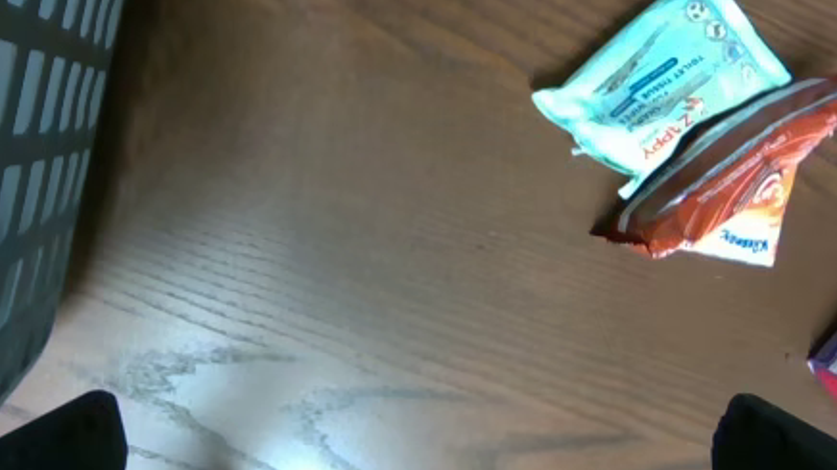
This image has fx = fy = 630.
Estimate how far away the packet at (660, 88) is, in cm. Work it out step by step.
Actual span ≈ 12.4 cm
Opposite edges: (582, 153), (745, 18)
Span in pixels = √((745 − 582)² + (153 − 18)²) = 212 px
Depth = focal length × actual span / span in pixels = 630 × 12.4 / 212 = 36.8 cm
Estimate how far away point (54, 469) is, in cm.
8.3
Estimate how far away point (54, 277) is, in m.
0.29
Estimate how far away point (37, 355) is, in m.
0.30
